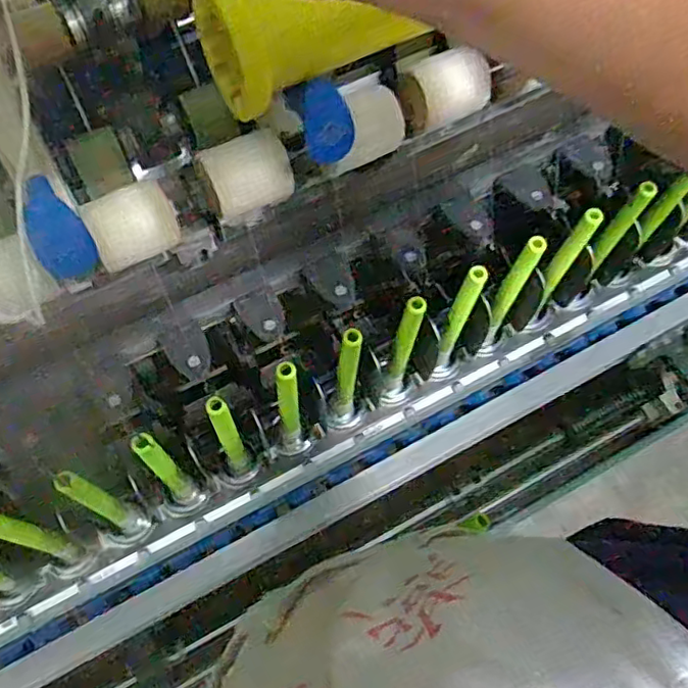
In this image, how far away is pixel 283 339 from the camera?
1.812 ft

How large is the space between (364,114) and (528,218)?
1.024 feet

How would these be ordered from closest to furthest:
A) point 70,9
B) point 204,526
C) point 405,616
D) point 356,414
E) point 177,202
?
1. point 405,616
2. point 70,9
3. point 177,202
4. point 204,526
5. point 356,414

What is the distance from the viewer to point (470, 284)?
2.054 feet

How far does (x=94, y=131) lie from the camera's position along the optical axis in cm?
36.9

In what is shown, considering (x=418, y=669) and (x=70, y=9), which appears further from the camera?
(x=70, y=9)

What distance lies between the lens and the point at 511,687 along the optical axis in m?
0.226

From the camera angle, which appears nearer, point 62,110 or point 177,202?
point 62,110

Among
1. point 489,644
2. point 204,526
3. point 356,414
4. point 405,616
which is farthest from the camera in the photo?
point 356,414

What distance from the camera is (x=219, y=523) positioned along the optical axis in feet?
2.278

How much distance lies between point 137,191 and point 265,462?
446mm

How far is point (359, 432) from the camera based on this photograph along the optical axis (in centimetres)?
75.7

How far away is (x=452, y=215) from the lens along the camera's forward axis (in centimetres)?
60.1

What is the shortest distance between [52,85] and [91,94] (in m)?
0.021

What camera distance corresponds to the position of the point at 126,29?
0.360m

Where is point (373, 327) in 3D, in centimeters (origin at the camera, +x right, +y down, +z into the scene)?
(3.0, -1.8, 68.4)

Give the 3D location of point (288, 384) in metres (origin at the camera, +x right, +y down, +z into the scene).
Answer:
(-0.053, 0.038, 0.566)

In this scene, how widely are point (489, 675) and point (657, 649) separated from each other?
60 millimetres

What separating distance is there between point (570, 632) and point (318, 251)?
1.165ft

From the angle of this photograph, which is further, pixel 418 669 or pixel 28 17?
pixel 28 17

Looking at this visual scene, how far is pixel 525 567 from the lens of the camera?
294 mm

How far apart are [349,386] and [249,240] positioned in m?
0.218

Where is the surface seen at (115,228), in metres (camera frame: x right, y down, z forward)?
(-0.123, -0.062, 0.329)
